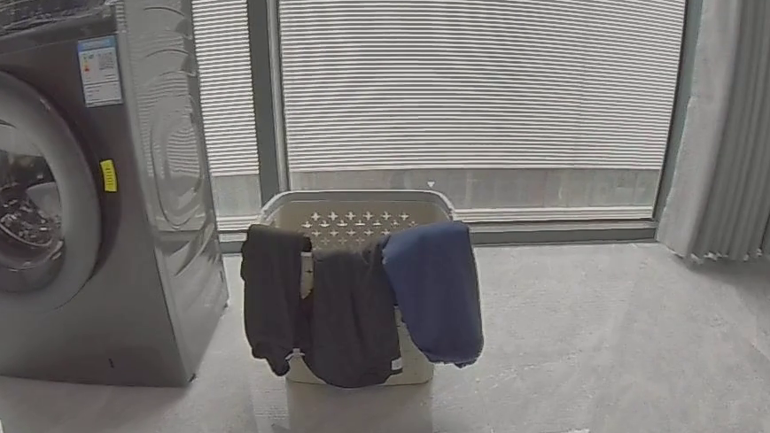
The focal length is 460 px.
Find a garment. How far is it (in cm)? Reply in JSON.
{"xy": [429, 264], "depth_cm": 76.9}
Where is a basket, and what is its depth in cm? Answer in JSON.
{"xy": [335, 216], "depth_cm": 103.2}
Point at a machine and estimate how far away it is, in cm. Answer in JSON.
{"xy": [45, 98], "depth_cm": 62.4}
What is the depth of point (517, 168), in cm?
156.7
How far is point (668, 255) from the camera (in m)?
1.484
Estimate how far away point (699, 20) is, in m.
1.272
